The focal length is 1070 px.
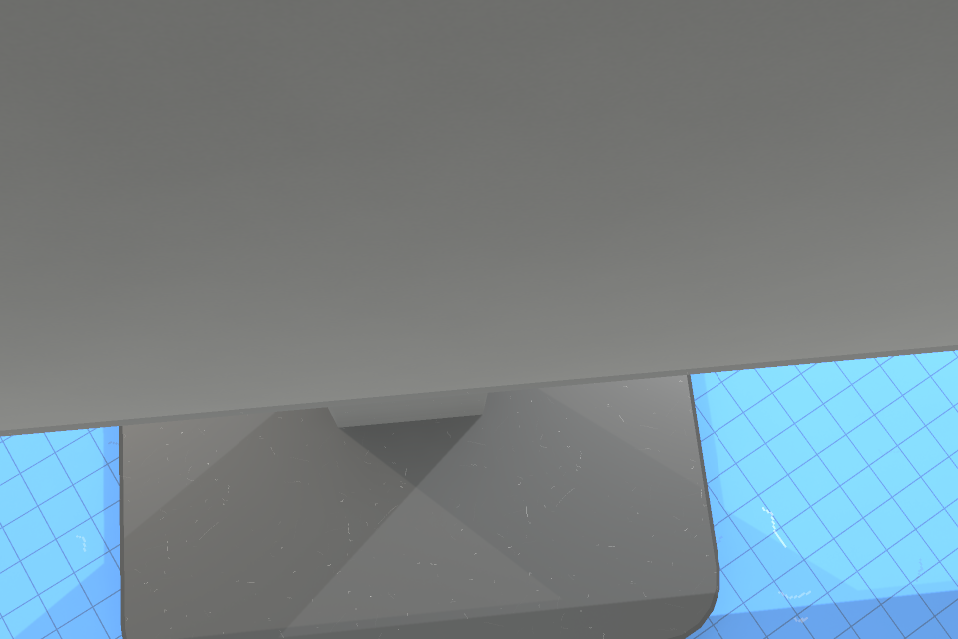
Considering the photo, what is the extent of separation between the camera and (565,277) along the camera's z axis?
21.3 centimetres

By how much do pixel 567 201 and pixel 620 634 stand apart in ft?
0.84

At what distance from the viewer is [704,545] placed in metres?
0.40

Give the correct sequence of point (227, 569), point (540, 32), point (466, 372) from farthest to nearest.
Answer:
point (227, 569), point (466, 372), point (540, 32)

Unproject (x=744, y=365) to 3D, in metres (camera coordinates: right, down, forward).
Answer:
(0.080, 0.014, 0.319)

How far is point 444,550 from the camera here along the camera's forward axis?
1.293 ft

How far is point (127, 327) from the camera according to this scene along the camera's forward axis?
217 mm

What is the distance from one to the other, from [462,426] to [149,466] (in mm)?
118

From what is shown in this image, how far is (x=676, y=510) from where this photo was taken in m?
0.40

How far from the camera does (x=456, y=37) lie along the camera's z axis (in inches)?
4.75

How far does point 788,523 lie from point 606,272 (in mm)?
237

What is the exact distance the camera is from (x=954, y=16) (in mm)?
127

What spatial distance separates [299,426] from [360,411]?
37 millimetres

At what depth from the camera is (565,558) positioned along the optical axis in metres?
0.40

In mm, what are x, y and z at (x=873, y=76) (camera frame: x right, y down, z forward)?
(52, -32, 141)

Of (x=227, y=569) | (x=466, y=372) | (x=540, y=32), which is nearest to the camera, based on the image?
(x=540, y=32)

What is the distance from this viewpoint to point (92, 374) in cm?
25.1

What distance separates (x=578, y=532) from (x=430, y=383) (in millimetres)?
128

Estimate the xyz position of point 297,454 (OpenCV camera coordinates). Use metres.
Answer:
(-0.068, 0.051, 0.401)

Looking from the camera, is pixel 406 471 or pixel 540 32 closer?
pixel 540 32

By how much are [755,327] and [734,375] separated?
160mm

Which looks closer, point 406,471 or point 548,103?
point 548,103

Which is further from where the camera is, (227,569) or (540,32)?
(227,569)
